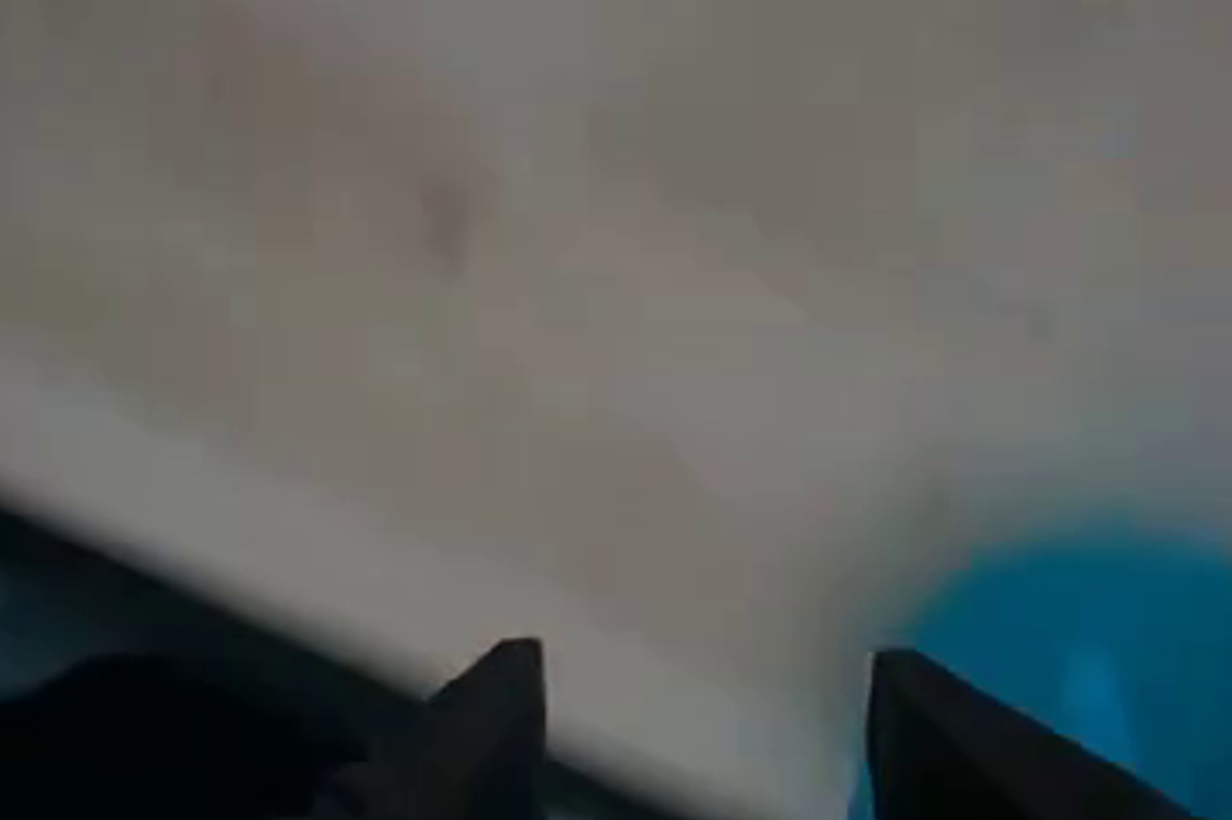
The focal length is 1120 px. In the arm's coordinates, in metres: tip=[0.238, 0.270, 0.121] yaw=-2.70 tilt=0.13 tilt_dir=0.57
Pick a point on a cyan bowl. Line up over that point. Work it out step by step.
Cyan bowl: pixel (1189, 739)
Spot straight below the gripper: (723, 386)
Offset right in the picture ≈ 0.097 m
Offset up in the picture ≈ -0.069 m
Picture right, in the arm's axes = (cos(yaw), sin(yaw)) = (cos(-2.70), sin(-2.70)) = (-0.904, -0.427)
Picture up, in the arm's axes = (-sin(yaw), cos(yaw)) = (0.427, -0.904)
Move = offset right * picture right + offset up * picture up = 0.097 * (-0.904, -0.427) + (-0.069) * (0.427, -0.904) = (-0.117, 0.021) m
Target = tip + move = (0.238, 0.270) + (-0.117, 0.021) = (0.121, 0.291) m
Length of the move = sqrt((-0.117)^2 + 0.021^2) = 0.119 m
Already lined up (within 0.02 m)? 0.119 >= 0.02, so no
